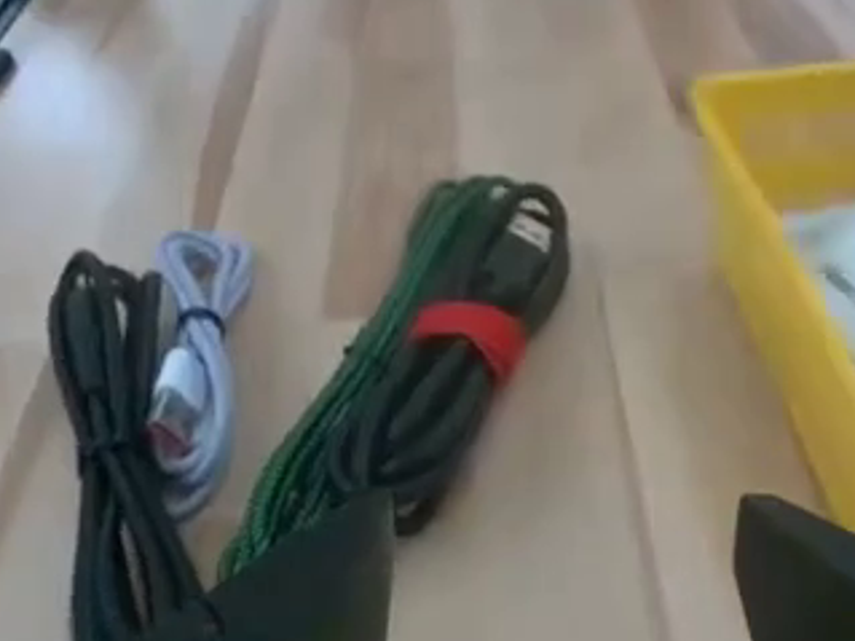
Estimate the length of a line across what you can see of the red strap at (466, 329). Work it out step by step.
Physical span ≈ 3.1 cm
Edges: (422, 308), (521, 356)
Apparent span = √((521 − 422)² + (356 − 308)²) = 110 px
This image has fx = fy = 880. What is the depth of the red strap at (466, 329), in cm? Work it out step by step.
Distance from the camera = focal length × physical span / apparent span = 880 × 3.1 / 110 = 24.8 cm
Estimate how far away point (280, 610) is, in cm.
7.3
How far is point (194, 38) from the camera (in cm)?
43.0
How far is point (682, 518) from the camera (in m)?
0.220
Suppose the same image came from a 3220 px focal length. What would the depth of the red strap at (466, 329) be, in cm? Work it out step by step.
Distance from the camera = focal length × physical span / apparent span = 3220 × 3.1 / 110 = 90.7 cm
